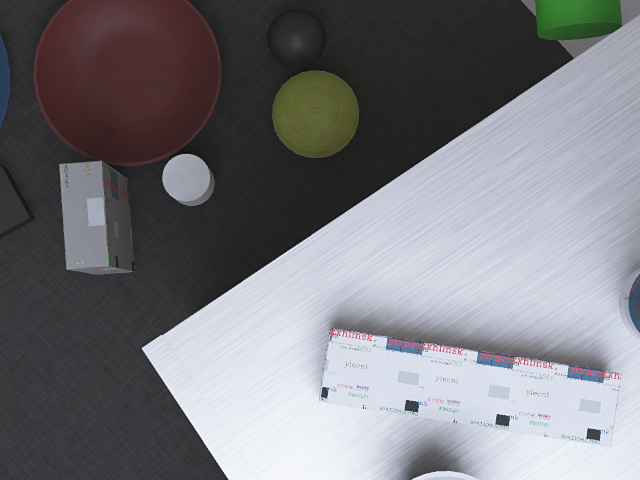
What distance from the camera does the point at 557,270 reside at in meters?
0.929

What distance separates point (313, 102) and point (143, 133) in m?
0.179

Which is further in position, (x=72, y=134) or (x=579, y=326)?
(x=72, y=134)

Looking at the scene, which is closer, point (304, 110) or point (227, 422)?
point (227, 422)

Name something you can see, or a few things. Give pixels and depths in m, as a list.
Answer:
- cylinder (188, 179): 1.300 m

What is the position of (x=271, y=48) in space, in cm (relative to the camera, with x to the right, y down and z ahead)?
(-4.6, -18.1, 132.3)

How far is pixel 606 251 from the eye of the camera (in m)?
0.929

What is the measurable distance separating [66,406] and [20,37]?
0.361 metres

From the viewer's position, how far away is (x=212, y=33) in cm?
132.9

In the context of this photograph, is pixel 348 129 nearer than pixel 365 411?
No

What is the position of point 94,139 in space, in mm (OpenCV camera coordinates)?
(-216, -96, 1342)

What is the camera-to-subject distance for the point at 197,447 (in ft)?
4.403

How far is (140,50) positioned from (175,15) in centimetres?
4.9

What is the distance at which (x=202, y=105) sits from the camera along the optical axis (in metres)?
1.338

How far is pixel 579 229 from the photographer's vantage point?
3.052ft

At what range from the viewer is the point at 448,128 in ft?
4.455

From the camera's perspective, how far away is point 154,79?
53.42 inches

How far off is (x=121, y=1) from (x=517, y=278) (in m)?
0.587
